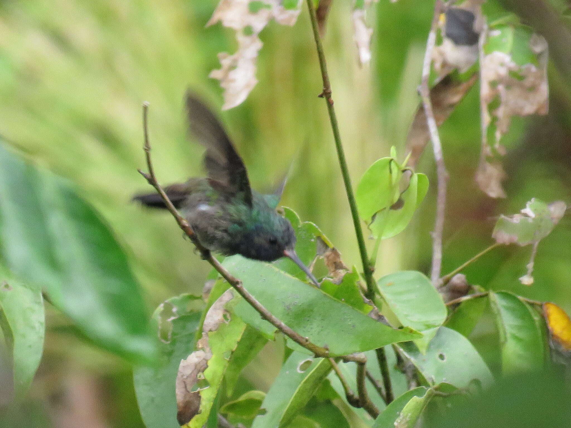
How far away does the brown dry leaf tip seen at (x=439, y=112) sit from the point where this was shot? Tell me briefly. Looks like 33.0 centimeters.
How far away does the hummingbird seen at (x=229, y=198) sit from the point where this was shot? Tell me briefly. Looks like 35.7 centimeters.
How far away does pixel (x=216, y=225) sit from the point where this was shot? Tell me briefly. Looks like 36.0 centimeters.
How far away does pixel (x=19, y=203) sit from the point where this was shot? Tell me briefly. Looks like 16.5 centimeters.
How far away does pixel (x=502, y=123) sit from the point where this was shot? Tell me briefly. Looks like 31.0 centimeters.
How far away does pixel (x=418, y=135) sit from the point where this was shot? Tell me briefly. Looks like 32.7 centimeters.
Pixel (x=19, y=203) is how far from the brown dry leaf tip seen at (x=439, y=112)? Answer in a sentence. They're about 20.1 centimeters apart.
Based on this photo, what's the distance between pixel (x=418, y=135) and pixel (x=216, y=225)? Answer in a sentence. It comes to 9.1 centimeters.
